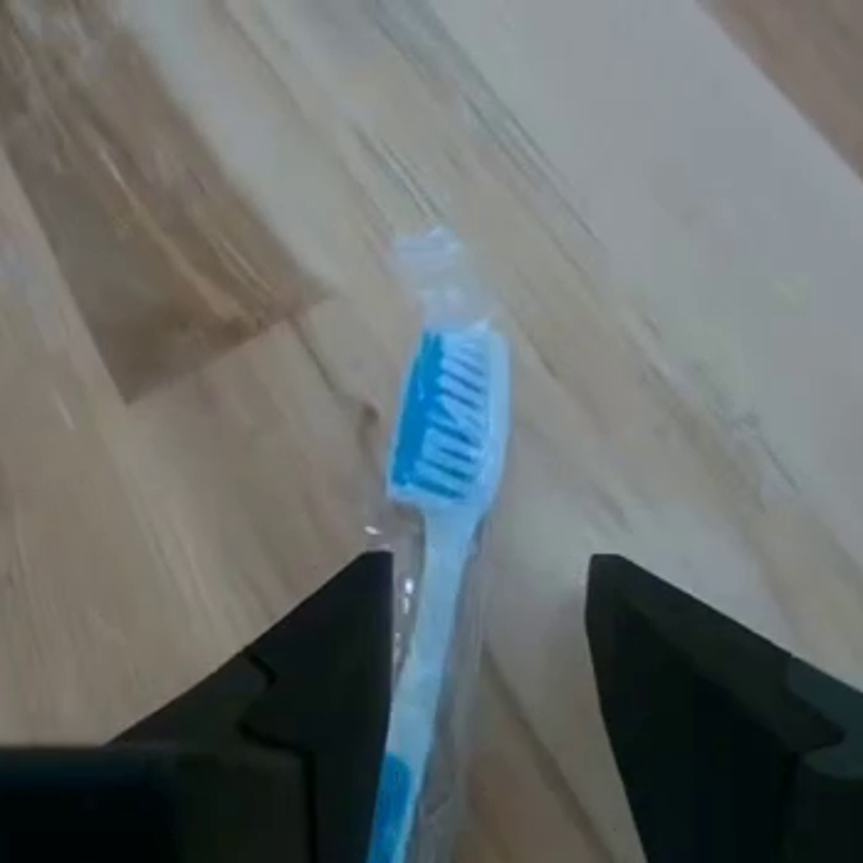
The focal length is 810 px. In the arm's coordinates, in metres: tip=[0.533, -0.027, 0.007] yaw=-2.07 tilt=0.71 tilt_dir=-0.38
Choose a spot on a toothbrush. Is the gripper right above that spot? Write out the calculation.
Toothbrush: pixel (451, 431)
Where the gripper would land: (493, 602)
Offset right in the picture ≈ -0.006 m
Offset up in the picture ≈ 0.025 m
Picture right, in the arm's axes = (cos(yaw), sin(yaw)) = (cos(-2.07), sin(-2.07)) = (-0.479, -0.878)
Picture up, in the arm's axes = (-sin(yaw), cos(yaw)) = (0.878, -0.479)
Move = offset right · picture right + offset up · picture up = -0.006 · (-0.479, -0.878) + 0.025 · (0.878, -0.479) = (0.025, -0.007) m
New position = tip + move = (0.533, -0.027) + (0.025, -0.007) = (0.558, -0.034) m
Distance to move = √(0.025² + (-0.007)²) = 0.026 m
Lined up (within 0.02 m)? 0.026 ≥ 0.02, so no
